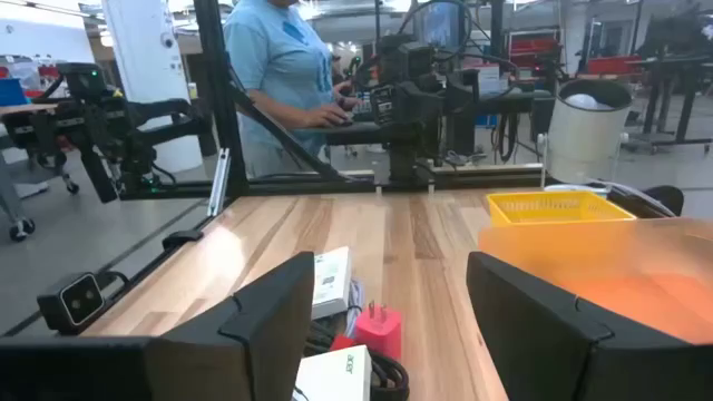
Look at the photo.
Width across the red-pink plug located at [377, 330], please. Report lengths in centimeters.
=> approx. 4.0 centimeters
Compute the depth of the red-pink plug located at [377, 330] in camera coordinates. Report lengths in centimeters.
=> approx. 30.6 centimeters
